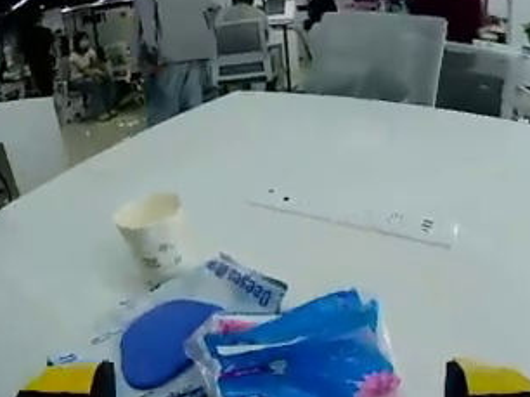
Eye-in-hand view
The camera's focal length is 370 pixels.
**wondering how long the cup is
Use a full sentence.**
The estimate for the length of the cup is 93 mm.

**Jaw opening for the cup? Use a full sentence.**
Width-wise, the cup comes in at 63 mm.

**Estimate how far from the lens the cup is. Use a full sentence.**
From the viewpoint of this photo, the cup is 353 mm away.

